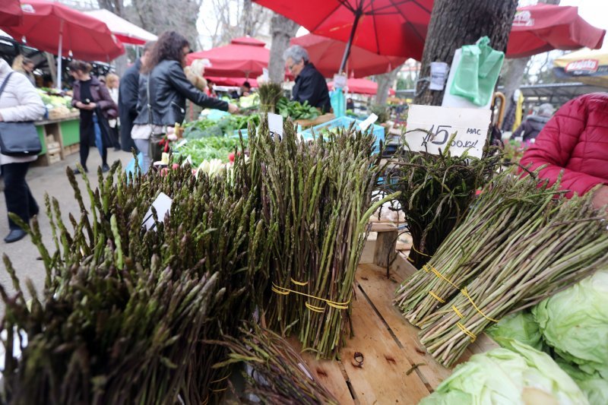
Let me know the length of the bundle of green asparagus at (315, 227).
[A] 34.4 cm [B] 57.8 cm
A
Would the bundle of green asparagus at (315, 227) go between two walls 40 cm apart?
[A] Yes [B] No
A
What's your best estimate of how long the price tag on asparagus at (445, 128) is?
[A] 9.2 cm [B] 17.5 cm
B
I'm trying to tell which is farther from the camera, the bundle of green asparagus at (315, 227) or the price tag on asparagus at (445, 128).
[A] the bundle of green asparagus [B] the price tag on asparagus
B
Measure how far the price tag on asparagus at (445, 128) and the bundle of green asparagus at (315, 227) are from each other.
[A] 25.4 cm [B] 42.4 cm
B
